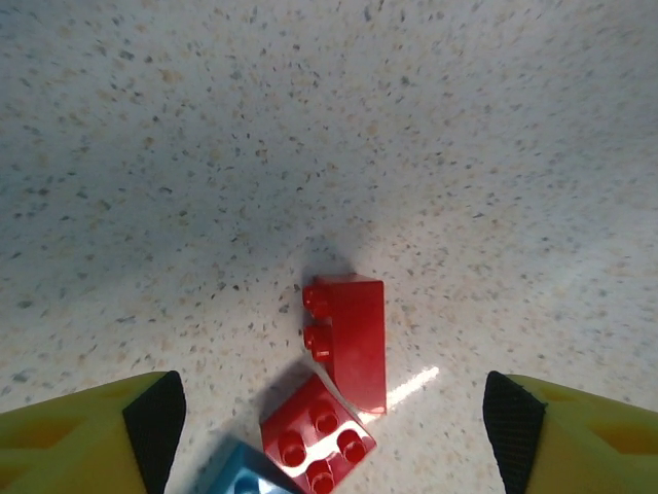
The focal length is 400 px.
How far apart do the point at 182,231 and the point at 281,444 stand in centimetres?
8.7

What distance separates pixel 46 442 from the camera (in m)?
0.069

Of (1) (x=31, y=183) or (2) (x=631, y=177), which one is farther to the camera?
(2) (x=631, y=177)

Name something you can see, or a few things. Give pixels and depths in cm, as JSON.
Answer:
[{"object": "red brick", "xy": [349, 333], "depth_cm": 13.8}]

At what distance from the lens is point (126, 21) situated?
14.8cm

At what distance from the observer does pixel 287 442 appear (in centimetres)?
14.3

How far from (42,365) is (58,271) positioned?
0.035m

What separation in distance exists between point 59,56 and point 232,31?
6.3 cm

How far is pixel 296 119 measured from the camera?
0.163 m

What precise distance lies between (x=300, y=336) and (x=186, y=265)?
0.176 feet

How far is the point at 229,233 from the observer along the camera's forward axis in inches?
6.23

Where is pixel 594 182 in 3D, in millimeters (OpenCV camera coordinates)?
(133, -32, 198)

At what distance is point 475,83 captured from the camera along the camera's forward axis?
0.596ft

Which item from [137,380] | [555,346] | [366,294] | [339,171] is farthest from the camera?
[555,346]

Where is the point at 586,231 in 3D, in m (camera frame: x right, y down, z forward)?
(0.128, -0.008, 0.197)

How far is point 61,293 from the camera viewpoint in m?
0.145

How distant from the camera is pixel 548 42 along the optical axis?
0.190m

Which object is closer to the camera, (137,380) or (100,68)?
(137,380)
